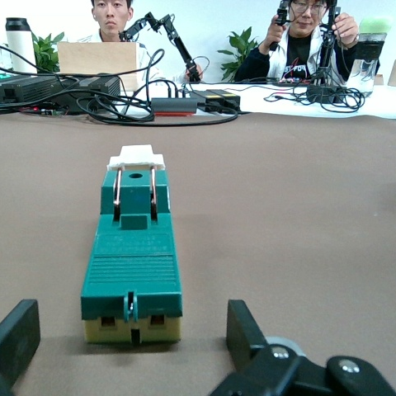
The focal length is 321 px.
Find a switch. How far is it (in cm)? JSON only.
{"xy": [134, 264], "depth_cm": 15.2}
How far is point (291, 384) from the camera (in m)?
0.10
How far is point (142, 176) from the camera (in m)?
0.20
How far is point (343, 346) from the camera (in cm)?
14.4
